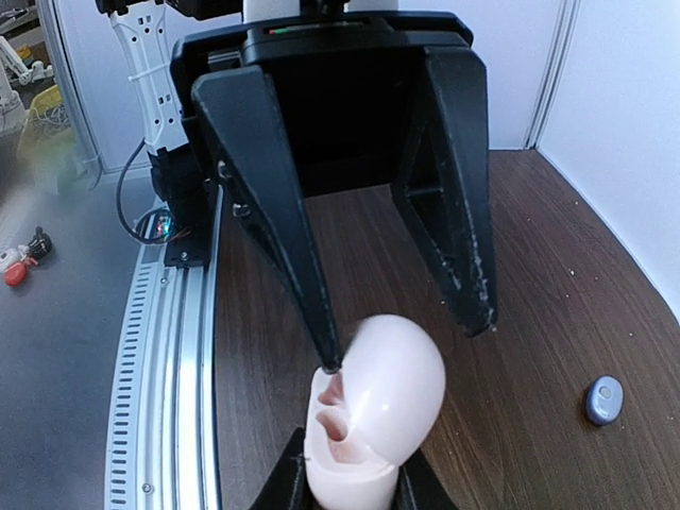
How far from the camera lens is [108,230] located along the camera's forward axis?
0.52m

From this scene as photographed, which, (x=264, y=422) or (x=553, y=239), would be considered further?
(x=553, y=239)

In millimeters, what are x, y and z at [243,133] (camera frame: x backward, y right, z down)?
(-79, -24, -28)

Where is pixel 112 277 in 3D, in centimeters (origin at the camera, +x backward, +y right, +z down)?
(-45.3, -34.2, 3.7)

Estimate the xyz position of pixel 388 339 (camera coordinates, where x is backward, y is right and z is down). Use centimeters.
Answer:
(-7.8, 1.0, 1.9)

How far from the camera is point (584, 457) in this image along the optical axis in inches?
11.73

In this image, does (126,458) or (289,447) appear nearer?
(289,447)

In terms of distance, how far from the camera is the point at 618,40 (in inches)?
18.31

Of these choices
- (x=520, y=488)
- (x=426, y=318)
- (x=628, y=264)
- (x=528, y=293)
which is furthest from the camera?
(x=628, y=264)

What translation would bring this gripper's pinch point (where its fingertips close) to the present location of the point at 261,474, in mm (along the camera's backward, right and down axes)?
(-205, -82, 160)

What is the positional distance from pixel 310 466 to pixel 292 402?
31.5cm

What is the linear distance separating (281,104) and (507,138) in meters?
0.85

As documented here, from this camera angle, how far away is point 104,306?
41.9cm

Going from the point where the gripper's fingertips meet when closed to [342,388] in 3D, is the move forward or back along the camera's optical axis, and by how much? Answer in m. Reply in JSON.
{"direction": "back", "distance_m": 0.018}

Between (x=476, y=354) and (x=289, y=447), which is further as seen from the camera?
(x=476, y=354)

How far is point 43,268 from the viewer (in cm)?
45.7

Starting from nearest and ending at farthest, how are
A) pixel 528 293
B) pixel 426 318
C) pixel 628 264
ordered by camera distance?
pixel 426 318
pixel 528 293
pixel 628 264

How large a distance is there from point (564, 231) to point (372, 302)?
0.39 m

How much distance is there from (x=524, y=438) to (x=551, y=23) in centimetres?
79.0

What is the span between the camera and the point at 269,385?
0.37 m

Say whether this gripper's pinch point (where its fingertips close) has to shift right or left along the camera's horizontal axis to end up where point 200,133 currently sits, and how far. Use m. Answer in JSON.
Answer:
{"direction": "left", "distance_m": 0.049}

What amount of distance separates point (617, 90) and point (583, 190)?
233mm

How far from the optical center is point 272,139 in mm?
79

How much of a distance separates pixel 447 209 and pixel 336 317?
1.151 ft

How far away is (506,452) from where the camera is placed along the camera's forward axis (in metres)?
0.31

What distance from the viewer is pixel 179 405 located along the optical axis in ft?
1.11

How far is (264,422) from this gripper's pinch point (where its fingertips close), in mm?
285
